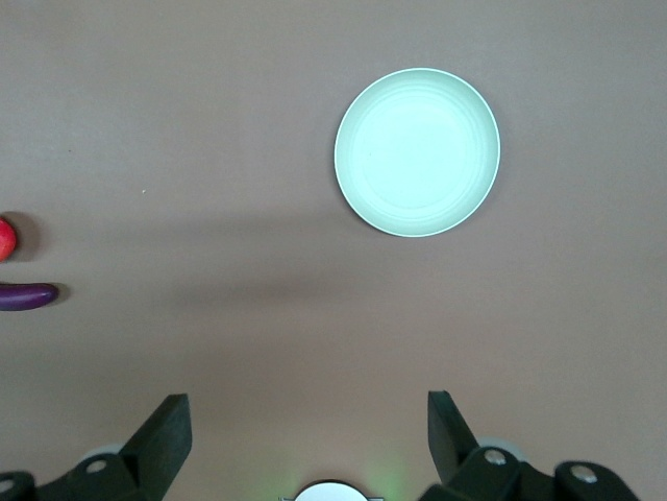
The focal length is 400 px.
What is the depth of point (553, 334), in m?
0.621
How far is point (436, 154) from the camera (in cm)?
56.4
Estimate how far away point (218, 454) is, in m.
0.693
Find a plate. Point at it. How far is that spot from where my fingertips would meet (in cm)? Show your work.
Where the fingertips would meet: pixel (309, 399), depth ≈ 16.4 cm
Plate: pixel (418, 148), depth ≈ 56.3 cm
Forward = object depth - fingertip depth = 56.3 - 16.4 = 39.9 cm
Right of the fingertips ≈ 12.6 cm
Down from the fingertips ≈ -20.4 cm
Straight-line distance = √(forward² + right² + down²) = √(39.9² + 12.6² + (-20.4)²) = 46.6 cm
